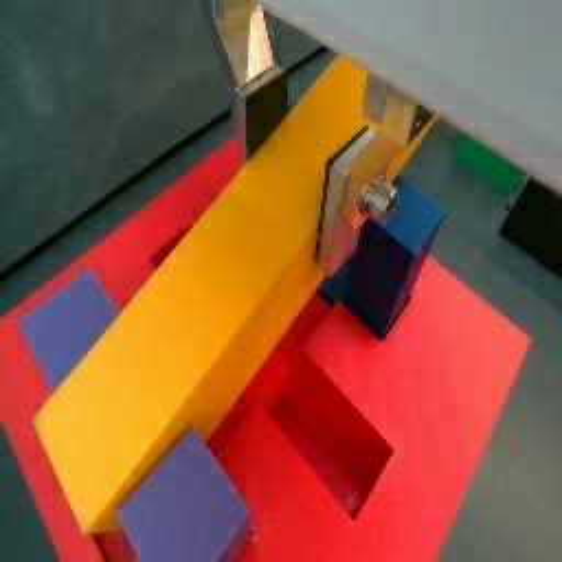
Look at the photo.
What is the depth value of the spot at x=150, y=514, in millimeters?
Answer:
About 104 millimeters.
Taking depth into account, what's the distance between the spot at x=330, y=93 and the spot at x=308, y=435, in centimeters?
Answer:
15.4 centimeters
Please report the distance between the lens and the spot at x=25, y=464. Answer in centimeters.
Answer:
16.4 centimeters or so.
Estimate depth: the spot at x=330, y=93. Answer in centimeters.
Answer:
Looks like 14.5 centimeters.
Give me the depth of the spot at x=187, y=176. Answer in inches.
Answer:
Its depth is about 10.1 inches.
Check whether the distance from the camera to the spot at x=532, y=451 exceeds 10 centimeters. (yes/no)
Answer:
yes
